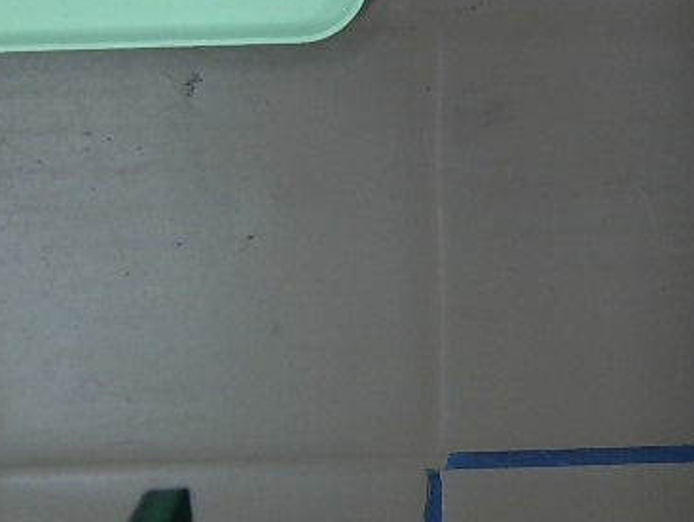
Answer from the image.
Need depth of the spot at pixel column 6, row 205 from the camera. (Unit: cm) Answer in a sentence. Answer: The image puts the spot at pixel column 6, row 205 at a depth of 44.7 centimetres.
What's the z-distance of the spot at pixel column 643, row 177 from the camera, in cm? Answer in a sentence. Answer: Measured from the camera, the spot at pixel column 643, row 177 is 43.2 centimetres away.
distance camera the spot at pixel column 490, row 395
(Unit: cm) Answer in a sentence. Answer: From the lens, the spot at pixel column 490, row 395 is about 47.0 centimetres away.
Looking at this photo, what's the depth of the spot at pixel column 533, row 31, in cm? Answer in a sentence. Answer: From the viewpoint of this photo, the spot at pixel column 533, row 31 is 41.3 centimetres away.
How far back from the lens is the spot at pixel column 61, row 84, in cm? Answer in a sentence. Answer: The spot at pixel column 61, row 84 sits 42.8 centimetres from the camera.
